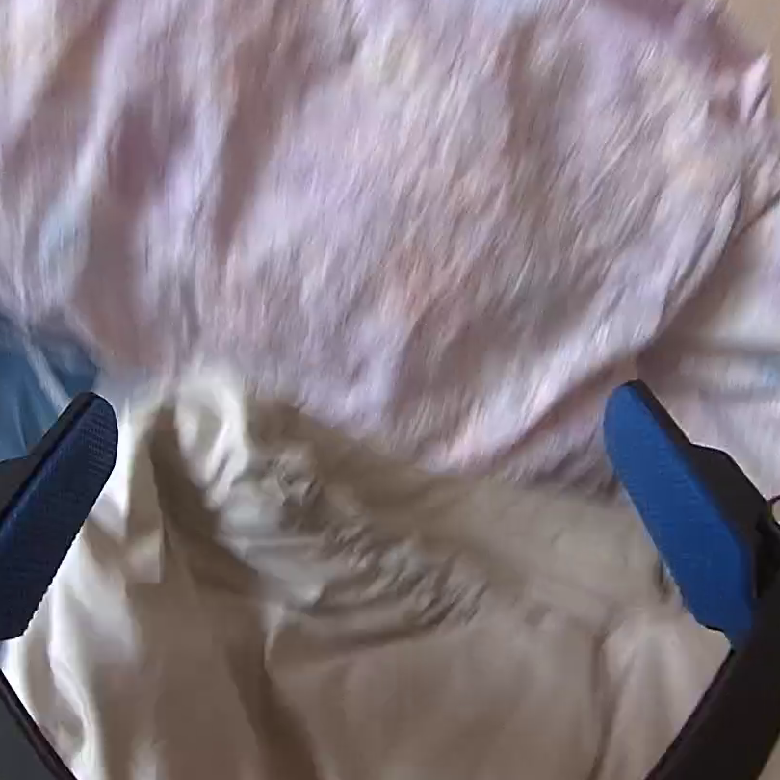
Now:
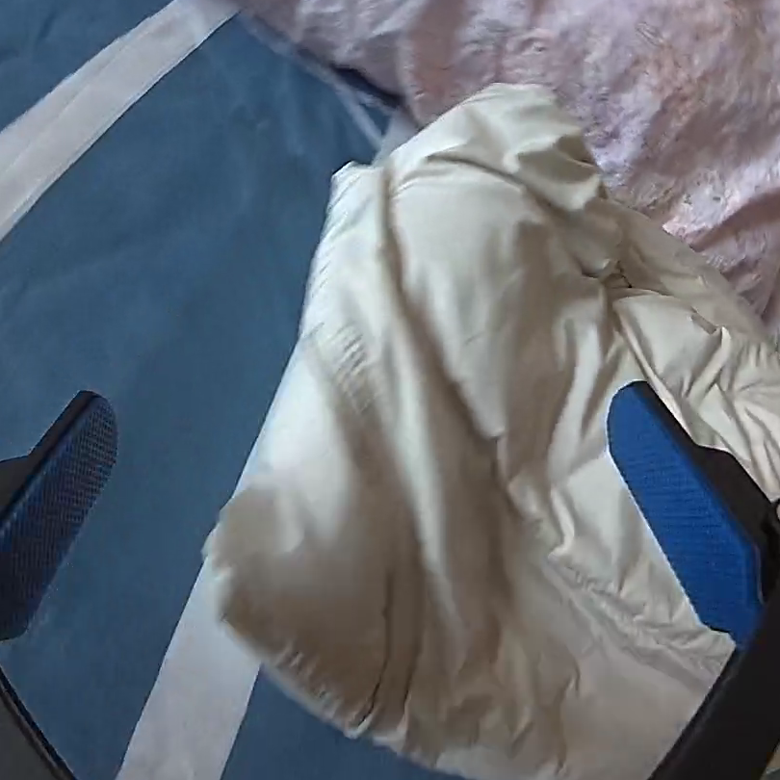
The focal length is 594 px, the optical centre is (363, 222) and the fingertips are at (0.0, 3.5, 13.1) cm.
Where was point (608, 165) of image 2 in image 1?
[359, 407]
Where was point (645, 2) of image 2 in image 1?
[374, 195]
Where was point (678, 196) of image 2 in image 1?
[465, 411]
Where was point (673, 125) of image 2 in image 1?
[440, 339]
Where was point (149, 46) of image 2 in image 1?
out of view
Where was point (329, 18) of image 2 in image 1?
out of view
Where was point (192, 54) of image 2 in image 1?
out of view
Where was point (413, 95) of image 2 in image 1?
[108, 359]
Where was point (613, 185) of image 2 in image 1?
[371, 432]
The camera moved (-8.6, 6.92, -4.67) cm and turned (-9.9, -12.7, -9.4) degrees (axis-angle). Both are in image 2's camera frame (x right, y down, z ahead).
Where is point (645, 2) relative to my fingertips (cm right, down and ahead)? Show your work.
In image 1: (374, 195)
Lens distortion: too large to triangulate
Depth ≈ 26.8 cm
Right of the camera ≈ 14.6 cm
Down from the camera ≈ -11.4 cm
From the fingertips = (right, down, depth) − fingertips = (14.6, -11.4, 26.8) − (0.0, 3.5, 13.1) = (14.6, -14.9, 13.7) cm
Between the fingers? no
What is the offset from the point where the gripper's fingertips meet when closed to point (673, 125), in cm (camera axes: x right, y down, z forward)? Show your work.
In image 1: (440, 339)
Lens distortion: too large to triangulate
Depth ≈ 28.6 cm
Right of the camera ≈ 16.7 cm
Down from the camera ≈ -5.2 cm
From the fingertips = (right, down, depth) − fingertips = (16.7, -5.2, 28.6) − (0.0, 3.5, 13.1) = (16.7, -8.7, 15.5) cm
Between the fingers? no
